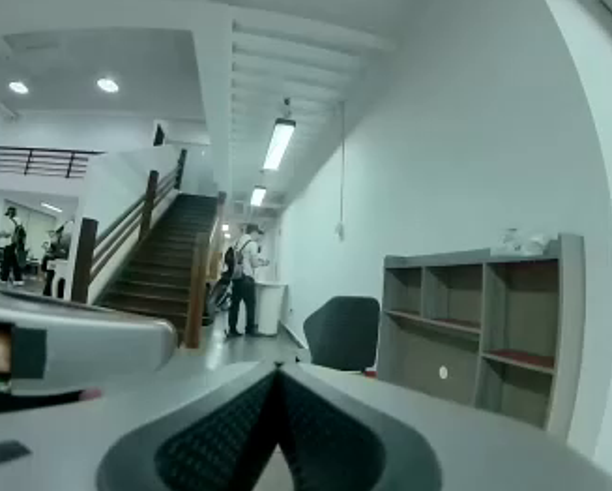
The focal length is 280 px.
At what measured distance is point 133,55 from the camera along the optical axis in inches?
121.60

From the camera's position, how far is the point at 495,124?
88.2 centimetres

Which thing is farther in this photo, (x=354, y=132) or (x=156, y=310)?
(x=156, y=310)

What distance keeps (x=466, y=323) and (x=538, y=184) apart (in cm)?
52.5

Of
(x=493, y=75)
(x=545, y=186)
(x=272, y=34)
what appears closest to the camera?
(x=545, y=186)

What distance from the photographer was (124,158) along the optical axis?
354.7 centimetres

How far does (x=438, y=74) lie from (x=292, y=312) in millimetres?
3203

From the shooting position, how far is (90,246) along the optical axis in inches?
108.55

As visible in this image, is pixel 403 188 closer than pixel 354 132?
Yes

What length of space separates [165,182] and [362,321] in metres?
5.368

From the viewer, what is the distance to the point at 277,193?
15.594 ft

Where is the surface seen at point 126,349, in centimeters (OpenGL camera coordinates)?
(-7.3, -4.4, -10.0)

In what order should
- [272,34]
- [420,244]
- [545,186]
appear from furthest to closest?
[272,34] > [420,244] > [545,186]

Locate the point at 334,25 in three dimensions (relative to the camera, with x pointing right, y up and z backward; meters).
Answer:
(0.194, 1.352, -1.461)

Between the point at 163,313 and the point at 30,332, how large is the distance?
11.706ft

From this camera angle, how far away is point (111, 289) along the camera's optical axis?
3299 millimetres

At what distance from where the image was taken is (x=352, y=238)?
2.135m

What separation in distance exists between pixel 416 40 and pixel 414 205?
96.8cm

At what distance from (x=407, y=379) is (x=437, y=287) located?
513 millimetres

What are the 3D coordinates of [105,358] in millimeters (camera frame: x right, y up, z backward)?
(-78, -46, -92)

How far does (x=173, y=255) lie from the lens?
4147mm

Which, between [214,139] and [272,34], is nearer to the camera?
[272,34]

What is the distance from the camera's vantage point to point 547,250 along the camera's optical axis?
633 mm
